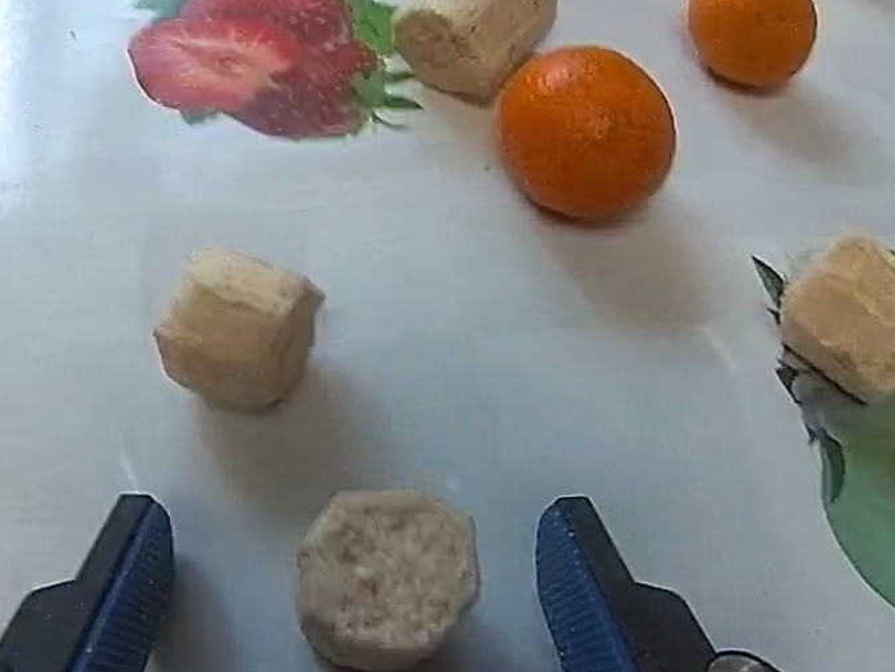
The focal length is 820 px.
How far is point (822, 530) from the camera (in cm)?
13.4
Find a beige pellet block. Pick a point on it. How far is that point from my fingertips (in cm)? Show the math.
Where the fingertips would meet: at (350, 517), depth ≈ 13.1 cm
Beige pellet block: at (388, 596), depth ≈ 9.9 cm
Forward = object depth - fingertip depth = 9.9 - 13.1 = -3.2 cm
Right of the fingertips ≈ 0.5 cm
Down from the fingertips ≈ 0.2 cm
Straight-line distance = √(forward² + right² + down²) = √((-3.2)² + 0.5² + 0.2²) = 3.2 cm
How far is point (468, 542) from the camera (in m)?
0.103
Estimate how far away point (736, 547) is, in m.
0.131
